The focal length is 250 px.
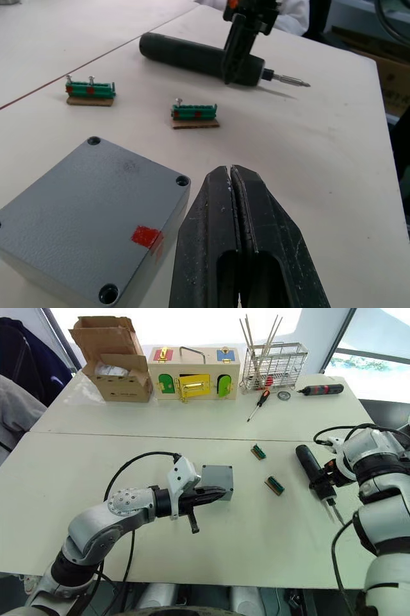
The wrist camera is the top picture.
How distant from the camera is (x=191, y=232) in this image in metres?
0.064

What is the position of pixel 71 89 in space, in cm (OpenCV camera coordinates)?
(-13.5, -6.5, 25.3)

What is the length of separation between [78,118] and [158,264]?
0.168 meters

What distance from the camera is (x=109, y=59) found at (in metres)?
0.332

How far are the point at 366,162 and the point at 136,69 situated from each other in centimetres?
29.4

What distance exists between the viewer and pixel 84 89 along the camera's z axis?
0.838 feet

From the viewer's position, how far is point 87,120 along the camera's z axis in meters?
0.245

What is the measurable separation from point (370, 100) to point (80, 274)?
0.424 meters

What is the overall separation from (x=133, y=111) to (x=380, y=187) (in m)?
0.262

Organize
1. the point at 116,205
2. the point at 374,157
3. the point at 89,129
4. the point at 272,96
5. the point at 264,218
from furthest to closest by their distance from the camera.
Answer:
the point at 272,96 > the point at 374,157 > the point at 89,129 > the point at 116,205 > the point at 264,218

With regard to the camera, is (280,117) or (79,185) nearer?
(79,185)

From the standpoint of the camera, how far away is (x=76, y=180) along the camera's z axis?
5.28 inches

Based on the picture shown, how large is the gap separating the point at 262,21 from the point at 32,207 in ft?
0.898

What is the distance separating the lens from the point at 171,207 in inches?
5.19

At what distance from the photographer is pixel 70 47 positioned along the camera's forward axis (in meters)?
0.339

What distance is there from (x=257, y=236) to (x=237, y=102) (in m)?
0.261

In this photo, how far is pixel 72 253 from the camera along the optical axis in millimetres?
108

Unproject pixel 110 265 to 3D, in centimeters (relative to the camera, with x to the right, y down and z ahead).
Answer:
(-4.1, 4.8, 10.7)

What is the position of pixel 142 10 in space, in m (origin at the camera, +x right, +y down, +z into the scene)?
(-0.123, -0.278, 0.487)

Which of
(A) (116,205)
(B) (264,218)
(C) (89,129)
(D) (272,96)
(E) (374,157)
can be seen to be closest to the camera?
(B) (264,218)

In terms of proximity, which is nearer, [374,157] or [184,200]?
[184,200]

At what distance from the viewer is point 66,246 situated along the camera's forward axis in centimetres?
11.0

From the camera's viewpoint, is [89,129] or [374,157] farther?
[374,157]
